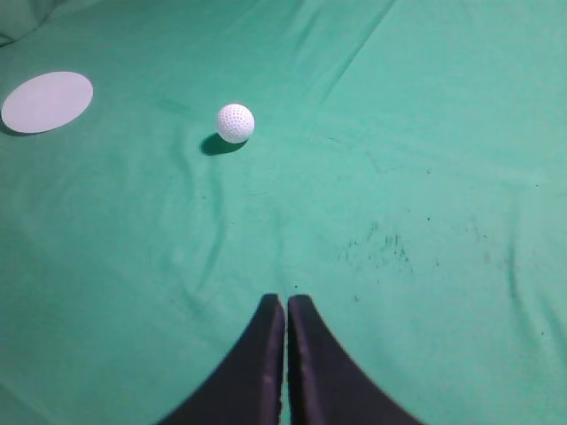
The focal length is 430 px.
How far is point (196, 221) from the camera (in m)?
0.40
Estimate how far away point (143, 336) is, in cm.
33.3
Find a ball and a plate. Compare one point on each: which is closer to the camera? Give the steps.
Ball: pixel (236, 123), depth ~ 43.7 cm
Plate: pixel (47, 101), depth ~ 58.0 cm
Comparison: 43.7 < 58.0
Closer: ball
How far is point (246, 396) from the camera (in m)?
0.07
